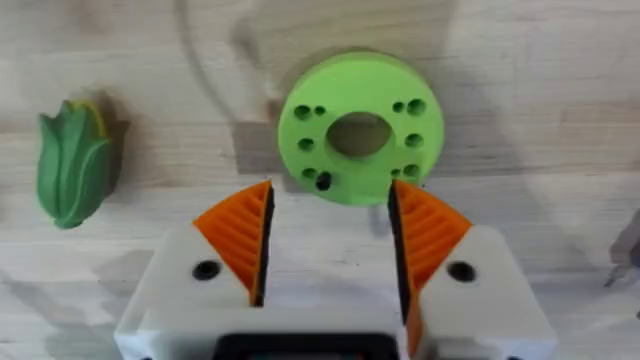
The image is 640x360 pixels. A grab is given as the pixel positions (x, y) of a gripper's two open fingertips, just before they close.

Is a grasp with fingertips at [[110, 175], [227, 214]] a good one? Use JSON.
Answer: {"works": false, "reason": "finger_hits_object"}

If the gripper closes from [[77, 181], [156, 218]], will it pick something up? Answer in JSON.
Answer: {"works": false, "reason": "finger_hits_object"}

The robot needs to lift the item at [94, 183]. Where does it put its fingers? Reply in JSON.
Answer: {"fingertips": [[18, 136], [155, 177]]}

